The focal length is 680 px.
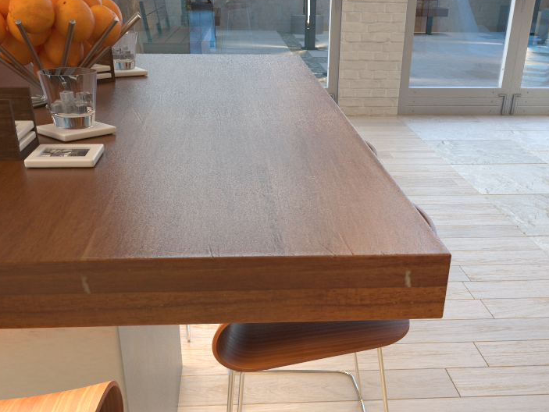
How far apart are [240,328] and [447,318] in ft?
5.01

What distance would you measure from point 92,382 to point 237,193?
44cm

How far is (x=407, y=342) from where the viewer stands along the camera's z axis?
2.38 meters

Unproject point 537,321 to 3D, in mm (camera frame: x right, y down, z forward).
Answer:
(1001, 430, 2538)

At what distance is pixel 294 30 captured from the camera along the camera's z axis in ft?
20.3

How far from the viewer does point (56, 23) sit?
1.29m

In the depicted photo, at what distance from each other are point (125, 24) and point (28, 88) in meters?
0.42

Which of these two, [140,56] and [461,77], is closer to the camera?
[140,56]

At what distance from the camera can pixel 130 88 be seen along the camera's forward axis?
1.63 metres

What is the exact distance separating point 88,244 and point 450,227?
305 centimetres

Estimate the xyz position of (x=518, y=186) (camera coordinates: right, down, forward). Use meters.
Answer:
(1.50, -0.12, 4.29)

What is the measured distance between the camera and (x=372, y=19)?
6115 millimetres

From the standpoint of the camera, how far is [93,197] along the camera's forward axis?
0.86m

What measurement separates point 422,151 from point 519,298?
2.48 m

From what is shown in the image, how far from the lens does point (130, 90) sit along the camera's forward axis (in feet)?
5.29

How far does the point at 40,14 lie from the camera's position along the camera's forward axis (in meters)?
1.25

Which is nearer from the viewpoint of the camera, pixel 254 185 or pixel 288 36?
pixel 254 185

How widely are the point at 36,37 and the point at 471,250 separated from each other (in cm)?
241

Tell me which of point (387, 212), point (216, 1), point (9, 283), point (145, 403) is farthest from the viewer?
point (216, 1)

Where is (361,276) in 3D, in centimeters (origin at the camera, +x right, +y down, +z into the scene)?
(9, 7, 69)

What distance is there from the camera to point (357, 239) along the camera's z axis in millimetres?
723

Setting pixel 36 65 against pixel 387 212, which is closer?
pixel 387 212

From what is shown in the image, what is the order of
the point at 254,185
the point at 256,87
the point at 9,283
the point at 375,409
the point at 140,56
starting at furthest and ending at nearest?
the point at 140,56 > the point at 375,409 > the point at 256,87 > the point at 254,185 > the point at 9,283
